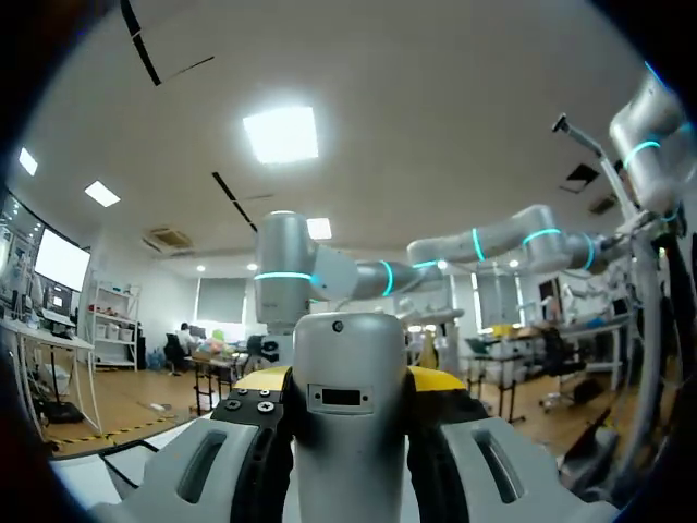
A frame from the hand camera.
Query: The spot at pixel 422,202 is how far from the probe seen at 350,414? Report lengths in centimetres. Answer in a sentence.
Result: The vector from the probe seen at 350,414 to the spot at pixel 422,202 has a length of 306.0 centimetres.
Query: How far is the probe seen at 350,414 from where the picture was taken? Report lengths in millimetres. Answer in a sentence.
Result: The distance between the lens and the probe seen at 350,414 is 72 millimetres.
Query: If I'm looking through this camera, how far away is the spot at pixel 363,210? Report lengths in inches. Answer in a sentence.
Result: Measured from the camera, the spot at pixel 363,210 is 119.8 inches away.
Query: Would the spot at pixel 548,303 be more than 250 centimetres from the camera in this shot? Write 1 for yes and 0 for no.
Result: 1
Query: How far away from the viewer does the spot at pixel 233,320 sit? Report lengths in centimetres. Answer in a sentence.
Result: The distance between the lens and the spot at pixel 233,320 is 458.2 centimetres.
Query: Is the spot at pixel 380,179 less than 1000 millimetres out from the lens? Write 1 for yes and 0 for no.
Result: 0
